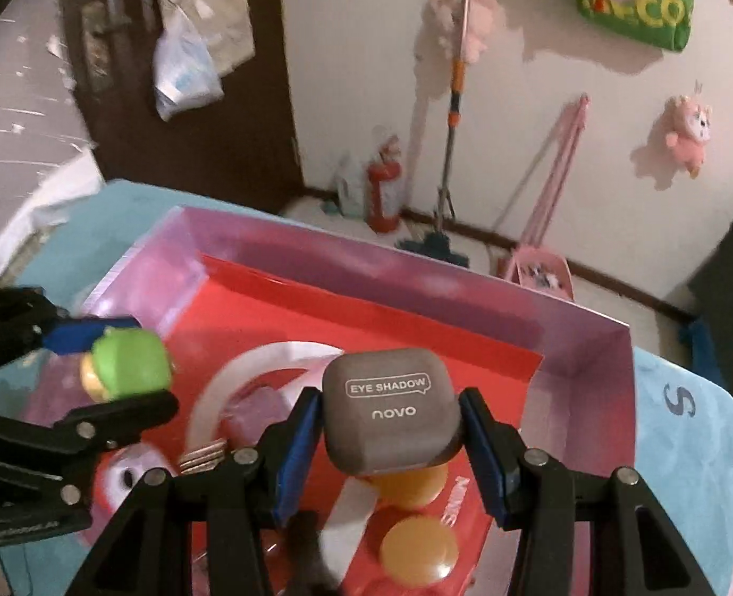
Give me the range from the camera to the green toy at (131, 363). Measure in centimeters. 11.1cm
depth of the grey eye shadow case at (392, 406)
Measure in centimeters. 10.0cm
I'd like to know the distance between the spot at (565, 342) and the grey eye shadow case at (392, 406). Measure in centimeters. 12.3cm
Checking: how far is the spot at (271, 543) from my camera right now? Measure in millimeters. 125mm
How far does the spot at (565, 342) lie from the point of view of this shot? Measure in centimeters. 16.2cm
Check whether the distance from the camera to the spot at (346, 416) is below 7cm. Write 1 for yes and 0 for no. 0
